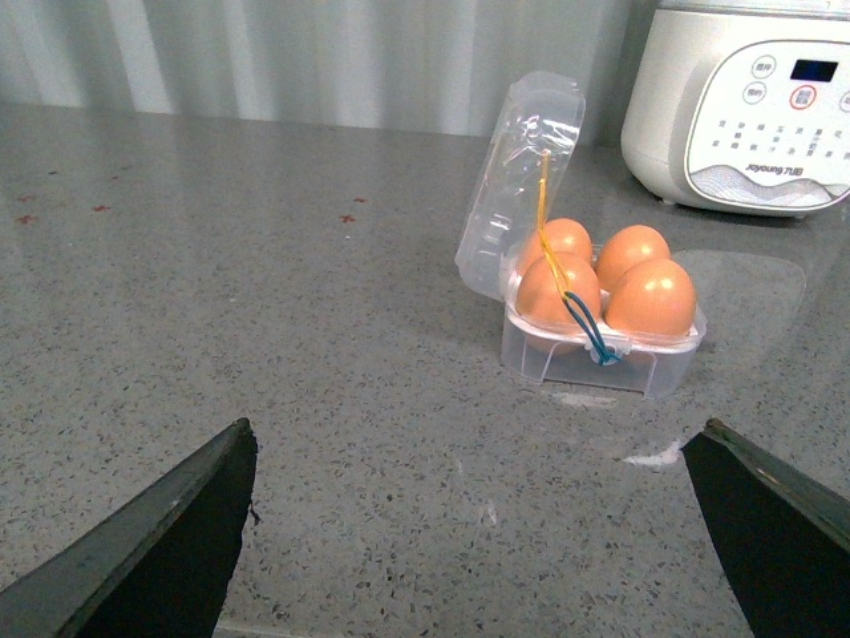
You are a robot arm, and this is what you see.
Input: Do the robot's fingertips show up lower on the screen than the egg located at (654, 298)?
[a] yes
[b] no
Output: a
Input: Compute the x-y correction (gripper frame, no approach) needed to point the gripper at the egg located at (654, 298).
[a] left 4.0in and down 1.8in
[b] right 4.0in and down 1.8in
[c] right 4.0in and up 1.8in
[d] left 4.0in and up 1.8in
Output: b
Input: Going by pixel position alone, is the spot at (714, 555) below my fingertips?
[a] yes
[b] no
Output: a
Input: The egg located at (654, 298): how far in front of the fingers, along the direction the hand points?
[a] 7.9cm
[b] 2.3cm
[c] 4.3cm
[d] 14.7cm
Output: d
